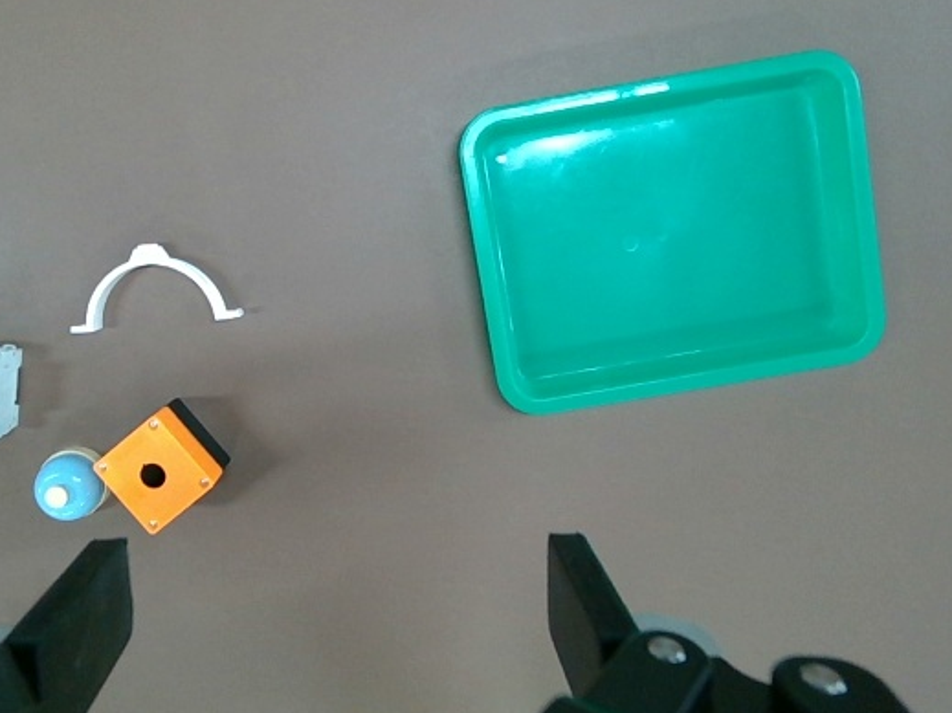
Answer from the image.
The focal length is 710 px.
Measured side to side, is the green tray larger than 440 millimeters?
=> no
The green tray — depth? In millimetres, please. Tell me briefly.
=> 621 millimeters, roughly.
